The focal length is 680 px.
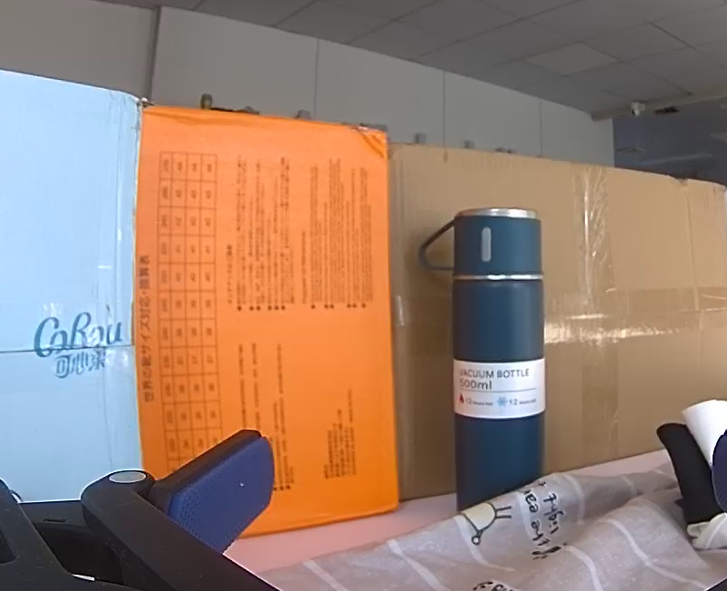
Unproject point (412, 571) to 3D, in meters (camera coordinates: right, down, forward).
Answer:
(0.021, 0.144, 0.335)

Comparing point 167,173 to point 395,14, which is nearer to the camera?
point 167,173

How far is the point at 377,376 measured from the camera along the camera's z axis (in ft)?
1.527

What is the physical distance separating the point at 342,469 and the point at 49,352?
0.721 ft

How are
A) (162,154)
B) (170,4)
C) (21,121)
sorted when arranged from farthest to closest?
1. (170,4)
2. (162,154)
3. (21,121)

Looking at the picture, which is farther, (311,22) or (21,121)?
(311,22)

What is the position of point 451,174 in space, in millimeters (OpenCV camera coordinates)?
(65, -90, 500)

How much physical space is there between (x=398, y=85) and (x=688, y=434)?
4279mm

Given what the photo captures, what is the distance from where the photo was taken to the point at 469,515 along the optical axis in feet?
1.239

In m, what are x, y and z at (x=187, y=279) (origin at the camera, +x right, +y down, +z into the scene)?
(-0.109, -0.009, 0.410)

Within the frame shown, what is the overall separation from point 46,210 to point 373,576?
0.246m

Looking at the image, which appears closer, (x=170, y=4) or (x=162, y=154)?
(x=162, y=154)

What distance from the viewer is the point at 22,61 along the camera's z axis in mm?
3099

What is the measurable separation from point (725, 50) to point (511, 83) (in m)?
1.619

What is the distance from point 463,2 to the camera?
345.5cm

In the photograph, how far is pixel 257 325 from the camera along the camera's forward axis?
0.429m

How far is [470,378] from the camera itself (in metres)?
0.443

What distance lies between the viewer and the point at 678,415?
1.944 feet

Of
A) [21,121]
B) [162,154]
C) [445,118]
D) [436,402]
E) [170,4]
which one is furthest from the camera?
[445,118]

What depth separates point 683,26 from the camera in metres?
3.475

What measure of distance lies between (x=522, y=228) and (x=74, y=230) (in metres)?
0.278

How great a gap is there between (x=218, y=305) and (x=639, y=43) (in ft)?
13.664

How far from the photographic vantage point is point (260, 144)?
0.431m
